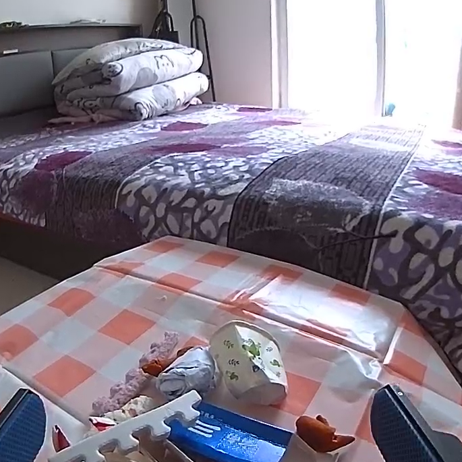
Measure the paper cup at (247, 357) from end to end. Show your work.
Physical size ~ 9.1 cm
Edge pixels: (232, 322), (268, 404)
Size in pixels = sqrt((268 - 232)**2 + (404 - 322)**2) = 90 px
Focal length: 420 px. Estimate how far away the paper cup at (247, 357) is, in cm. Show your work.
Distance = focal length * physical size / size in pixels = 420 * 9.1 / 90 = 42.5 cm
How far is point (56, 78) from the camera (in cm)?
180.3
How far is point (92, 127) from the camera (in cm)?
168.9
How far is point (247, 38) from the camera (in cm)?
254.4
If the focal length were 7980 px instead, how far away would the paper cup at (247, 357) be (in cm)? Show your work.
Distance = focal length * physical size / size in pixels = 7980 * 9.1 / 90 = 806.9 cm
